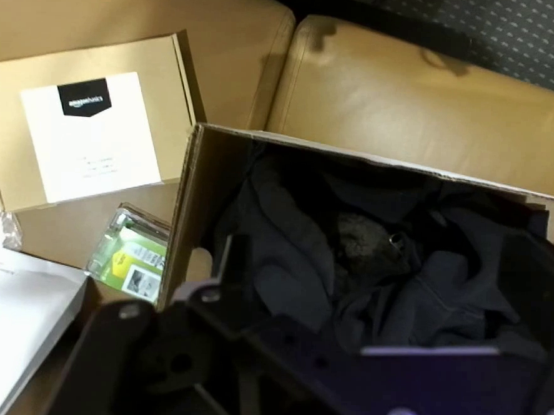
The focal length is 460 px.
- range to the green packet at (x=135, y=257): 553 mm
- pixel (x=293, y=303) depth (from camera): 353 mm
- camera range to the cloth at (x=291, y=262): 338 mm
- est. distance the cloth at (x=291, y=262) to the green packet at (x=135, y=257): 280 mm
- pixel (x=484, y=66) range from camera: 1046 mm
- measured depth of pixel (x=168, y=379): 115 mm
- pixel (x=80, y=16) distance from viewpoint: 555 mm
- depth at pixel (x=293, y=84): 592 mm
